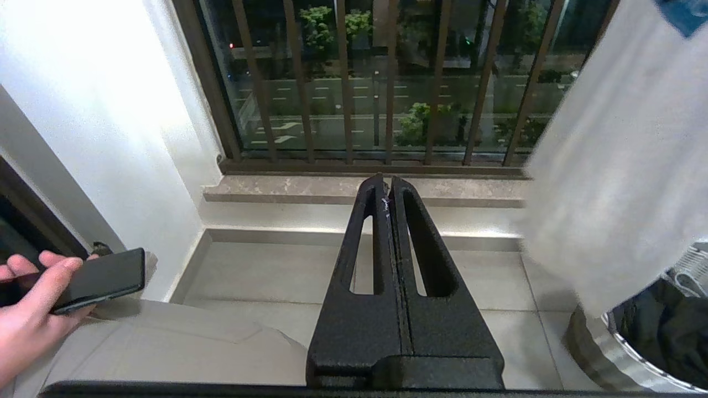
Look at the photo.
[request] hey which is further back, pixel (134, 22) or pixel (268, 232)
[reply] Pixel (268, 232)
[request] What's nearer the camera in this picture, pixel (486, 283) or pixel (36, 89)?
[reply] Pixel (36, 89)
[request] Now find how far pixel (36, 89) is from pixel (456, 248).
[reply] Around 123.4 centimetres
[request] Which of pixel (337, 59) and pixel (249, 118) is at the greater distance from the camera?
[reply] Pixel (249, 118)
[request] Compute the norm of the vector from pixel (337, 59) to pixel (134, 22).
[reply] Around 49.9 centimetres
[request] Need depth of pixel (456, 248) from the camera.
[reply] Around 131.1 centimetres
